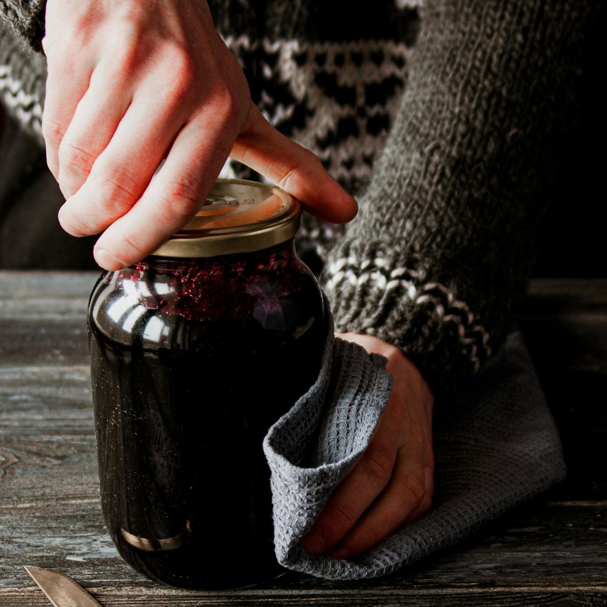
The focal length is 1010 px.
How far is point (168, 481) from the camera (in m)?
0.453
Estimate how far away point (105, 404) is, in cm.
46.4
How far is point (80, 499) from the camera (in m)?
0.535
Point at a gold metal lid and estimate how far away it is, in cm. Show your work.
Position in the image: (236, 222)
Opposite edges: (151, 253), (299, 201)
Apparent size = √((299 - 151)² + (253 - 201)²) = 157 px
Real size ≈ 6.8 cm
Depth = focal length × real size / apparent size = 1010 × 6.8 / 157 = 43.7 cm
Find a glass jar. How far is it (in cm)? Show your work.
Position in the image: (201, 386)
Opposite edges: (170, 583), (234, 179)
Apparent size = √((234 - 170)² + (583 - 179)²) = 409 px
Real size ≈ 18.0 cm
Depth = focal length × real size / apparent size = 1010 × 18.0 / 409 = 44.4 cm
